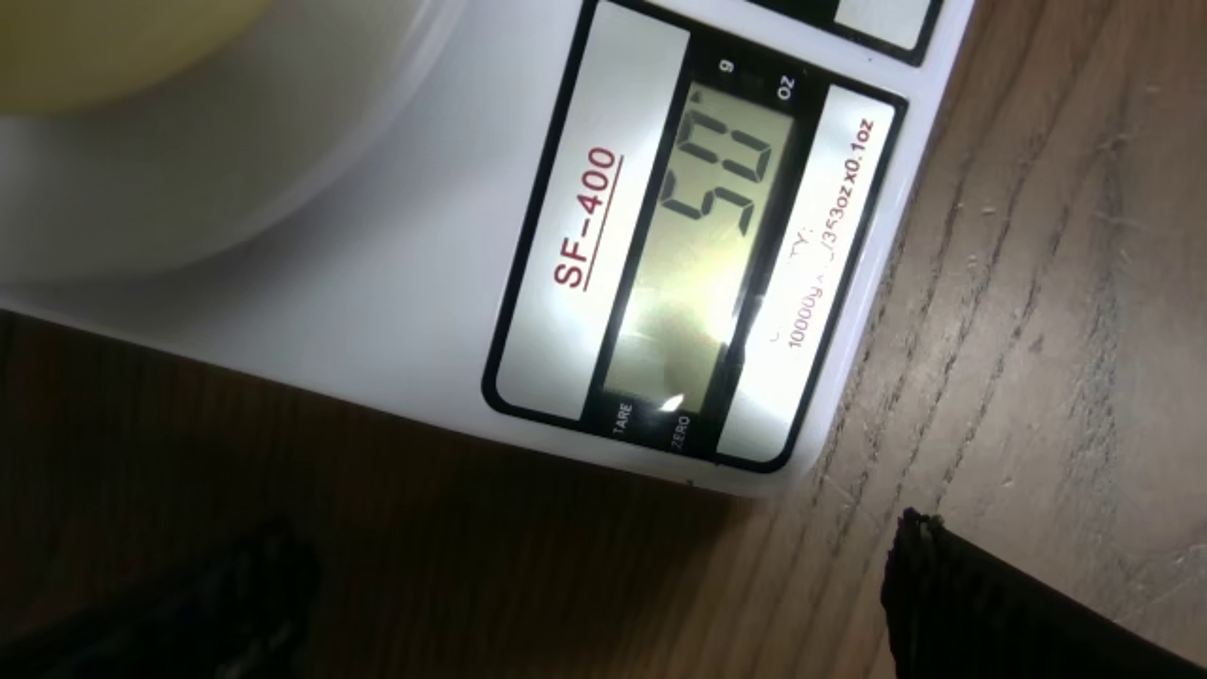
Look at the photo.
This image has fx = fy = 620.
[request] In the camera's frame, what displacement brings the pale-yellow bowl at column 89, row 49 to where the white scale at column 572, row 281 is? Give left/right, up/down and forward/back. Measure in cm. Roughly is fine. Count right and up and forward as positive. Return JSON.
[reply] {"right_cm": 6, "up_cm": -3, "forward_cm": 3}
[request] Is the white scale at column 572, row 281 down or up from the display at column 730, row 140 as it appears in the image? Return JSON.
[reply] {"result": "down"}
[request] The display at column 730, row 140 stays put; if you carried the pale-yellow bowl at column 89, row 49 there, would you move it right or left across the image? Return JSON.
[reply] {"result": "right"}
